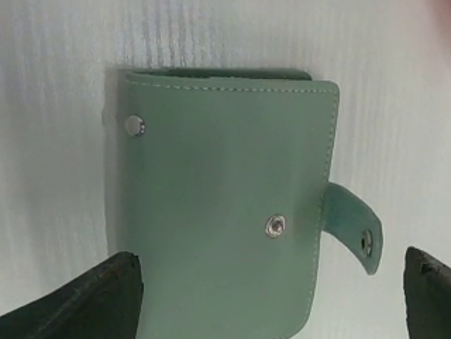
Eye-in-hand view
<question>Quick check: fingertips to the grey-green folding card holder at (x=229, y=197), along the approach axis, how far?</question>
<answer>1.6 inches</answer>
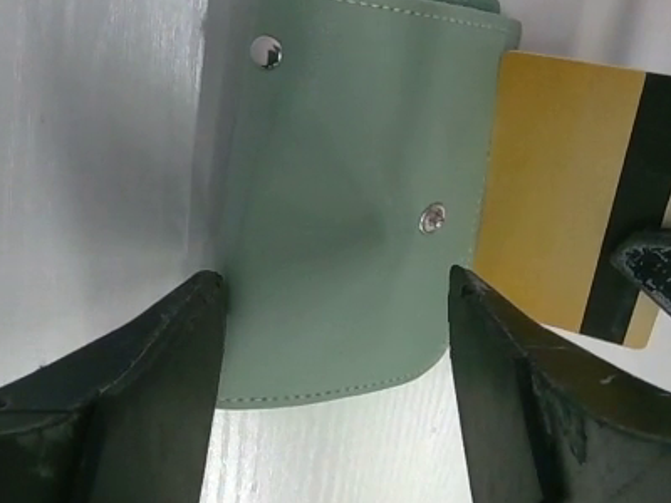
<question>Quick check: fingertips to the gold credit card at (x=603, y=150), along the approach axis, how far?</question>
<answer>1.4 inches</answer>
